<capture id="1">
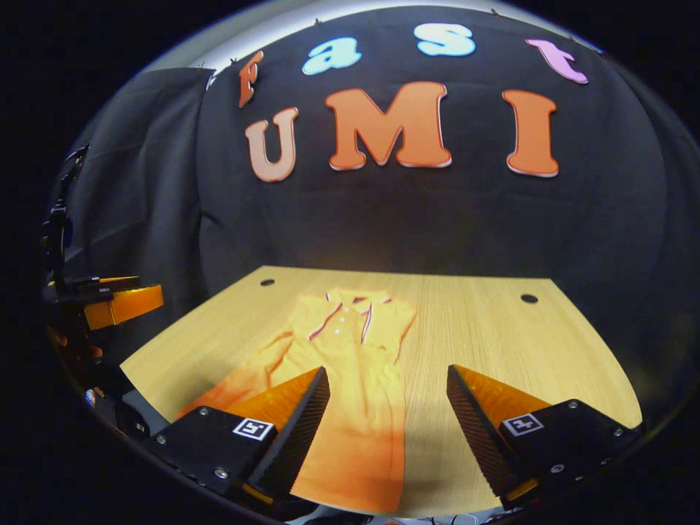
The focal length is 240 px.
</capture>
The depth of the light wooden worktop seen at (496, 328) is 0.40 m.
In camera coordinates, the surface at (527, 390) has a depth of 0.22 m.
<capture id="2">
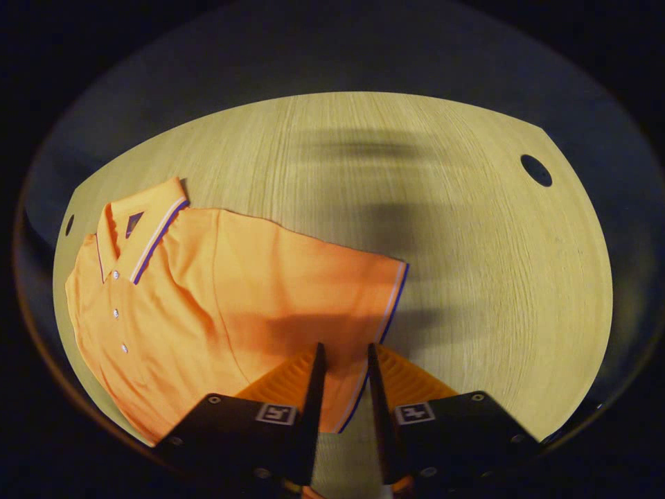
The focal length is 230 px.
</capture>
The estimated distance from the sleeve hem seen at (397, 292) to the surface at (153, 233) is 0.22 m.
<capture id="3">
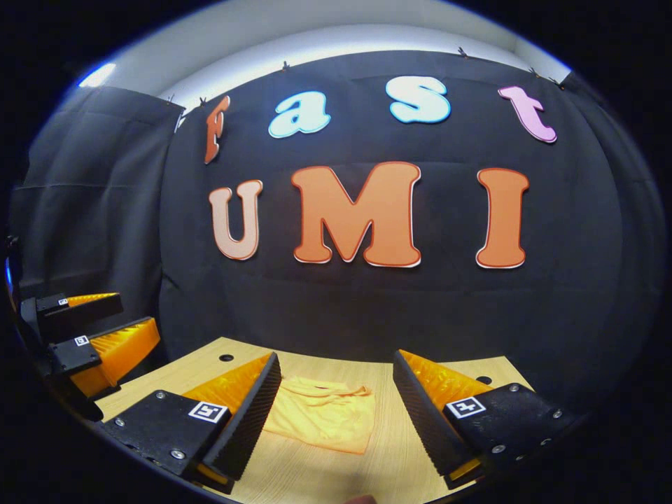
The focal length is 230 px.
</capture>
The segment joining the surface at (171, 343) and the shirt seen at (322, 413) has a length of 0.74 m.
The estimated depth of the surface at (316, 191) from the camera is 0.59 m.
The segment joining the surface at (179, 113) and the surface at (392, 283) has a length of 1.28 m.
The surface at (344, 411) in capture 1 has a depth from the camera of 0.26 m.
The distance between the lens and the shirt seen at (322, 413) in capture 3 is 0.38 m.
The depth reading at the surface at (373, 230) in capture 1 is 0.72 m.
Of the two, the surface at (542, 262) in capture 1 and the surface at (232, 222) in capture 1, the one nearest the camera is the surface at (542, 262) in capture 1.
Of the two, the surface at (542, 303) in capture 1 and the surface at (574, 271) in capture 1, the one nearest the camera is the surface at (542, 303) in capture 1.
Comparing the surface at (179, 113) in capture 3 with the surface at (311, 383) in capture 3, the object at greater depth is the surface at (179, 113) in capture 3.
